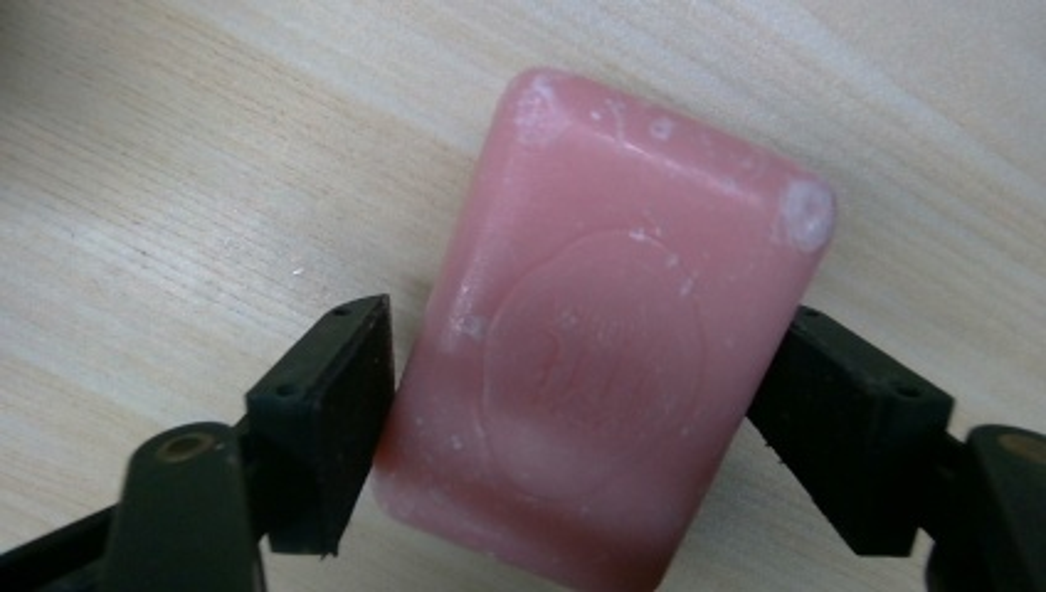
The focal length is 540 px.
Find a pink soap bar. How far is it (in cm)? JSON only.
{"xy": [645, 230], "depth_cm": 6.9}
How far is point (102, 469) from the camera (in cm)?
12.2
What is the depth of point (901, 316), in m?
0.106
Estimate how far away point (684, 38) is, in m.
0.098
